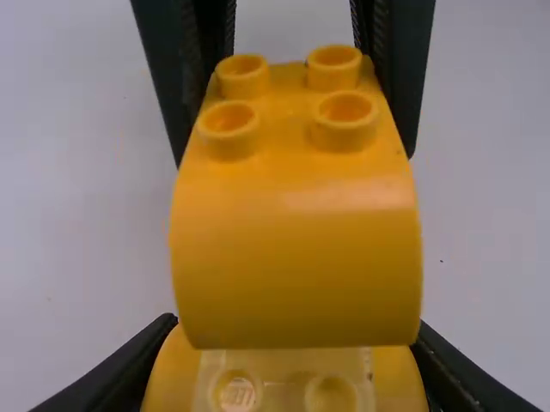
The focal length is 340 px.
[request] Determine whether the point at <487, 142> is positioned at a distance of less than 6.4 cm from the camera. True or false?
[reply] False.
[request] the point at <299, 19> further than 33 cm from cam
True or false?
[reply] False.
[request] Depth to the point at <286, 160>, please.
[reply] About 4.8 cm from the camera.
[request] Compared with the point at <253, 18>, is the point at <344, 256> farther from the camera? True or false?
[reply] False.
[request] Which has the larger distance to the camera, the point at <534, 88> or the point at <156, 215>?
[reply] The point at <534, 88>.
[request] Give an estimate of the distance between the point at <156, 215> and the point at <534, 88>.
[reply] 19.3 cm or so.
